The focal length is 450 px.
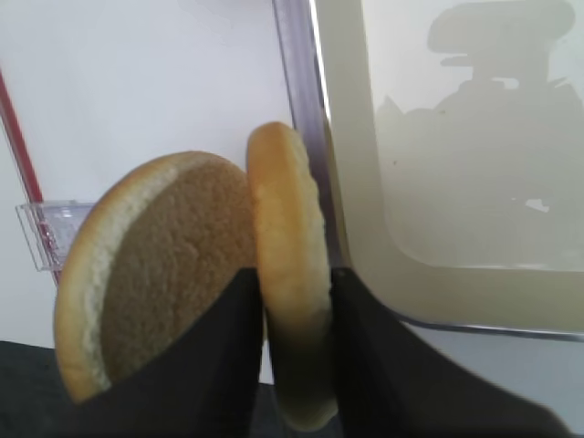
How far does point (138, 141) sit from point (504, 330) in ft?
0.55

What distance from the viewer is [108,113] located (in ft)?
0.69

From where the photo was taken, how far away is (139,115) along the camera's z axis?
20.3 centimetres

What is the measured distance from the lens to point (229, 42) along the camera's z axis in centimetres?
17.5

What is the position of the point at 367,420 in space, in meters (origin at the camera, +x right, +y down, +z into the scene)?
(0.012, 0.036, 0.073)

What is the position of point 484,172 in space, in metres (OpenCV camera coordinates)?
(0.065, -0.009, 0.153)

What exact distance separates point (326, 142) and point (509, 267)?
0.08 meters

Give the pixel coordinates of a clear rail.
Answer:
(297, 101)

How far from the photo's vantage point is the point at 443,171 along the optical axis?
158mm

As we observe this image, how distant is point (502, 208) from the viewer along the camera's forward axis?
0.506 ft

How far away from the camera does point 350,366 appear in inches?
3.51

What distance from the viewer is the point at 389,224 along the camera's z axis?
6.77 inches

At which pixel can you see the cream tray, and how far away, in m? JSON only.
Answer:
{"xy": [456, 182], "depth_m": 0.157}

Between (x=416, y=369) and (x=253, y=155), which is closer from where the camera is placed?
(x=416, y=369)

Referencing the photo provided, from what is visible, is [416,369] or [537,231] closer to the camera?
[416,369]

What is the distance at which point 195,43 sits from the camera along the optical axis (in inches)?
7.10

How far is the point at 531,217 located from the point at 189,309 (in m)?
0.12

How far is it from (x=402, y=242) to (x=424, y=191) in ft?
0.07

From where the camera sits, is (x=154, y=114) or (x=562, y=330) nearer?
(x=562, y=330)
